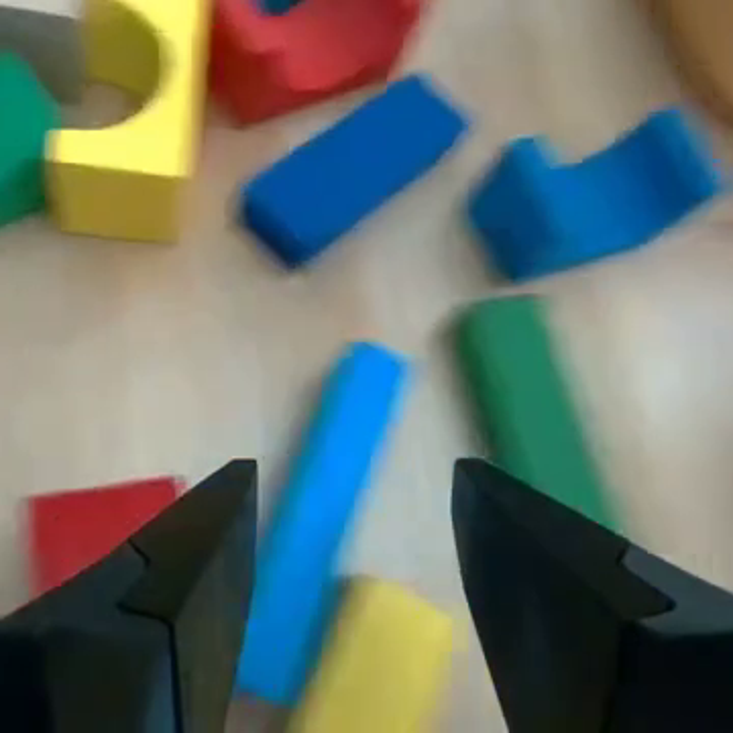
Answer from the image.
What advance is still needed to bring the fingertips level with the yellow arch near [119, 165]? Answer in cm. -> Roughly 5.5 cm.
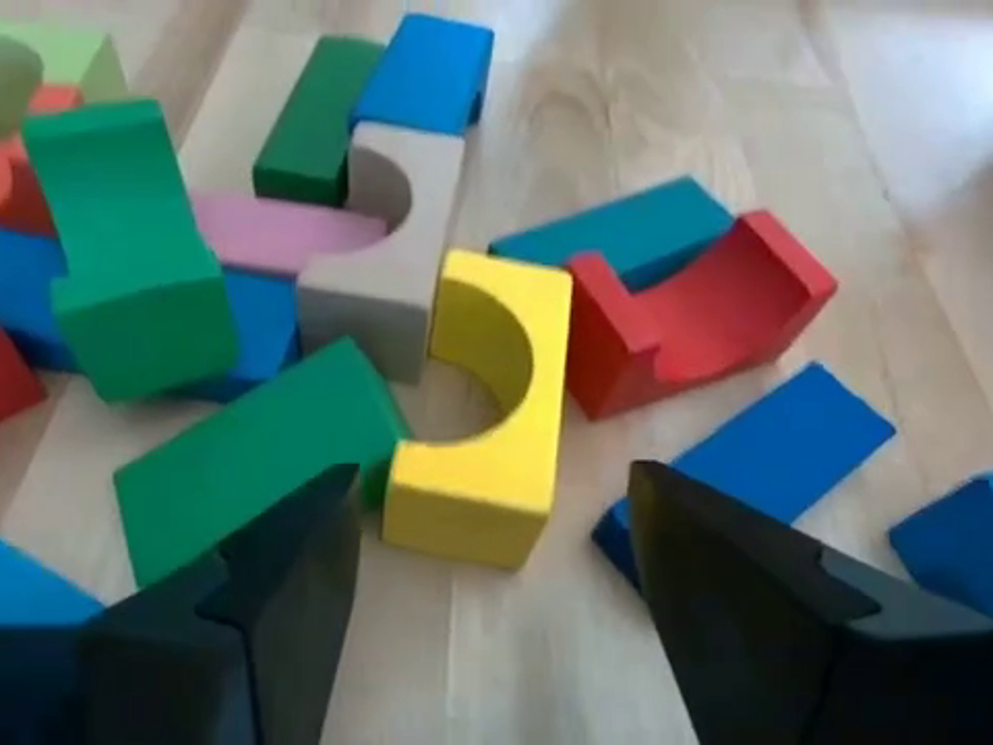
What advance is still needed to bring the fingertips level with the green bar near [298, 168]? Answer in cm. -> Roughly 9.7 cm.
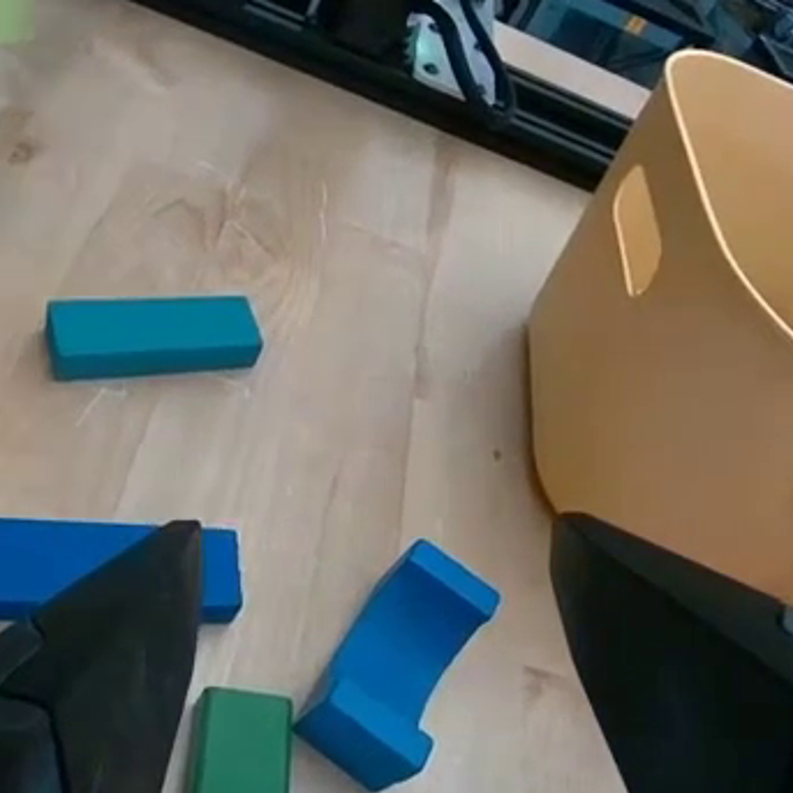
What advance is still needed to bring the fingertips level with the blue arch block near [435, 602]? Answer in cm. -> Roughly 8.9 cm.
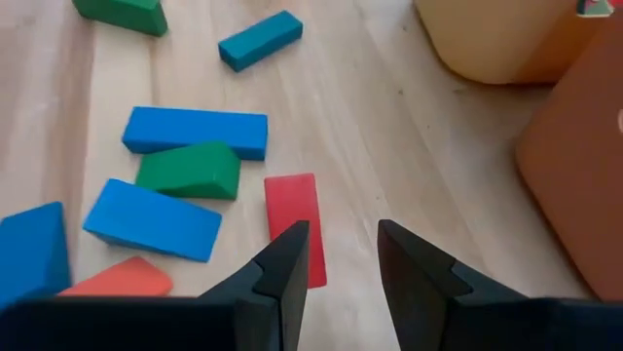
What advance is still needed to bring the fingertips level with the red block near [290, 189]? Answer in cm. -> Roughly 7.1 cm.
